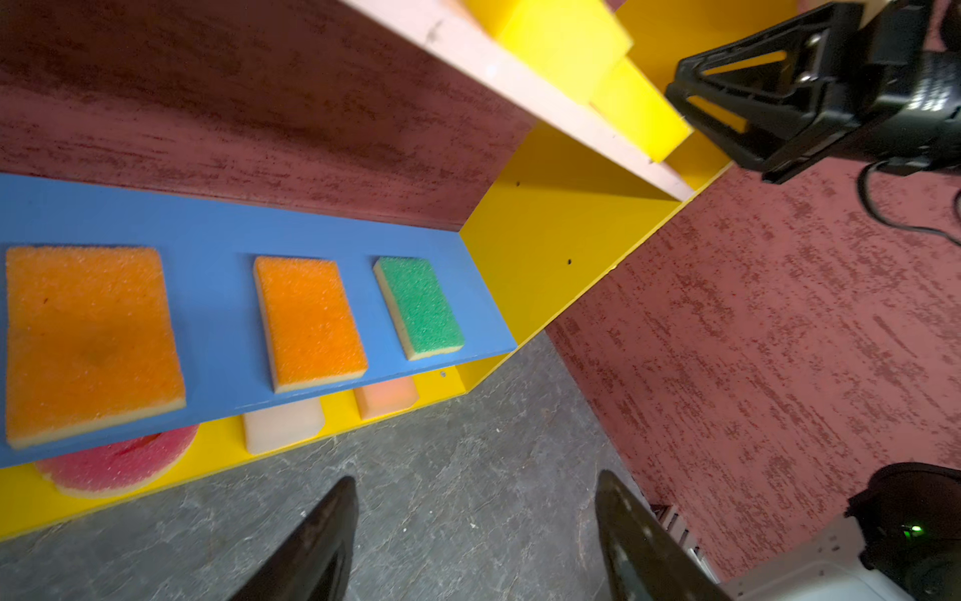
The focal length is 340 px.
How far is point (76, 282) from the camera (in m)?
0.214
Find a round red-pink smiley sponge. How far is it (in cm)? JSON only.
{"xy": [118, 468], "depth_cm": 25.9}
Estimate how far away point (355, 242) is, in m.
0.404
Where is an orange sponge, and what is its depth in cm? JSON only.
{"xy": [315, 347], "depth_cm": 28.0}
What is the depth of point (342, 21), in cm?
41.8
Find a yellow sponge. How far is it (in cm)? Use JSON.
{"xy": [628, 101], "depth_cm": 19.1}
